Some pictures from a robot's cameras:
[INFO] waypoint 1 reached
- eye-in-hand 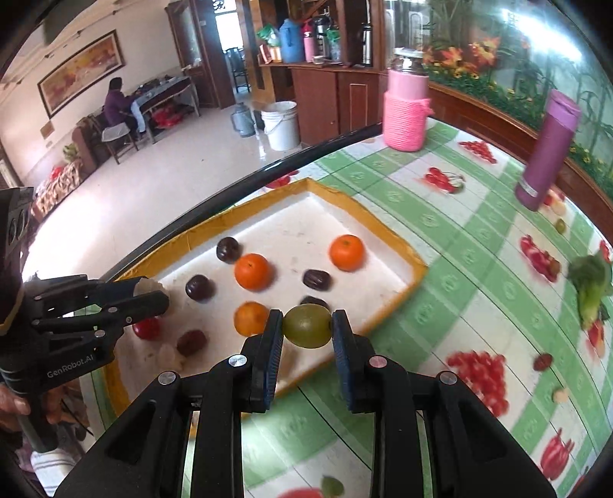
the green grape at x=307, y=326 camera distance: 11.0cm
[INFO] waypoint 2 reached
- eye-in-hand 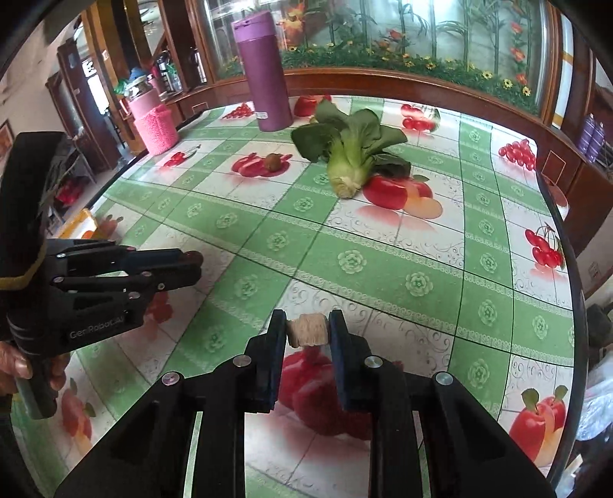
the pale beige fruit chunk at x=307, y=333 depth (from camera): 10.8cm
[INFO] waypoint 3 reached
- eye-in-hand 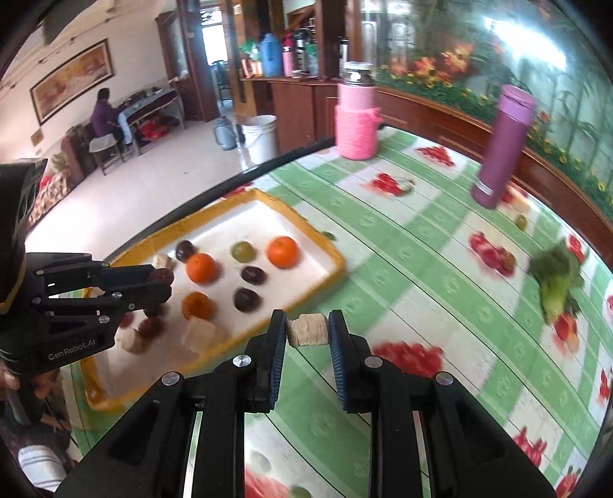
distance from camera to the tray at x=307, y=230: 24.4cm
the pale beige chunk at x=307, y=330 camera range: 11.4cm
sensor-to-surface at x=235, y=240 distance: 29.1cm
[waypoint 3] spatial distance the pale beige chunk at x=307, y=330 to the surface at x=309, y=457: 12.9cm
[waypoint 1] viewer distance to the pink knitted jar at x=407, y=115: 29.9cm
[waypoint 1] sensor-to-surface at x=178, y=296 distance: 22.9cm
